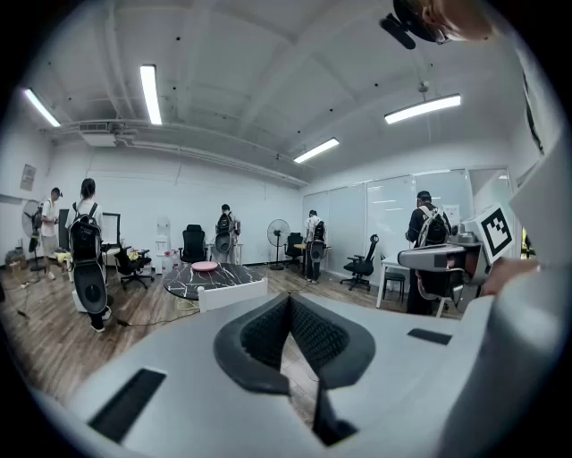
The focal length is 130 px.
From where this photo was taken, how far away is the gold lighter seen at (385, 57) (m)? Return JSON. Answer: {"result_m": null}
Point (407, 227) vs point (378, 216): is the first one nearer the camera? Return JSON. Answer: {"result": true}
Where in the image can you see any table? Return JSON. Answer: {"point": [192, 278]}
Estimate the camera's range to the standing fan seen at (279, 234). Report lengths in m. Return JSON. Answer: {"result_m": 3.84}
